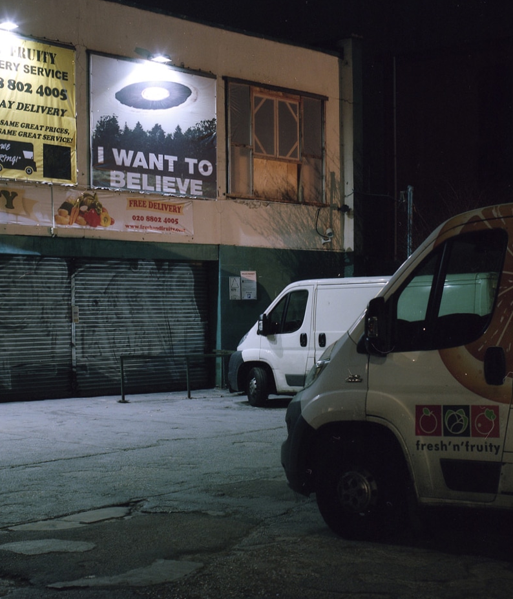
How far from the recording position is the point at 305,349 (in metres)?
15.0

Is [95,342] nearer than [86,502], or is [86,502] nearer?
[86,502]

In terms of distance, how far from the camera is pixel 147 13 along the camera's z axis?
62.9ft

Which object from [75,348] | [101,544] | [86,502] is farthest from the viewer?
[75,348]

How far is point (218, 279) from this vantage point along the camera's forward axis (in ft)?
65.6

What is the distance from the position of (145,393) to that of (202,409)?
364cm

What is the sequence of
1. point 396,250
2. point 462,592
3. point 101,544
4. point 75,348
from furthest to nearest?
point 396,250 > point 75,348 > point 101,544 > point 462,592

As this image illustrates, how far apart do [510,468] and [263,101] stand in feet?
54.8

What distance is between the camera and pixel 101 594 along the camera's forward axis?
5.02m

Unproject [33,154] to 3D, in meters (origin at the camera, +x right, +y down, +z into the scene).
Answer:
(-4.25, -2.76, 17.18)

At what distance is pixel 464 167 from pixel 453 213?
98.6 inches

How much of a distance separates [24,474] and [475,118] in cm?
3029

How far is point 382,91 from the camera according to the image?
3561cm

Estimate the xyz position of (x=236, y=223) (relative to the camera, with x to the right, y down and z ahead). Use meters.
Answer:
(-0.46, -1.71, 20.34)

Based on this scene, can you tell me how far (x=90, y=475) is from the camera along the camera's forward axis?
897cm

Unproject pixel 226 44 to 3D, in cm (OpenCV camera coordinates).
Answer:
(-68, -576, 2044)

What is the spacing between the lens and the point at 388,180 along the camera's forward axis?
3305 cm

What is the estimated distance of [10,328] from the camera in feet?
55.6

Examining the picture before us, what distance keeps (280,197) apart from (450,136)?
1685cm

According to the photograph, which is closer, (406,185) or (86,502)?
(86,502)

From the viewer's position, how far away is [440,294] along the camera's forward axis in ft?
19.1

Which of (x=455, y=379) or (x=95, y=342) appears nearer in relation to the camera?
(x=455, y=379)

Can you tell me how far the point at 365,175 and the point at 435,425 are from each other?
59.5 ft
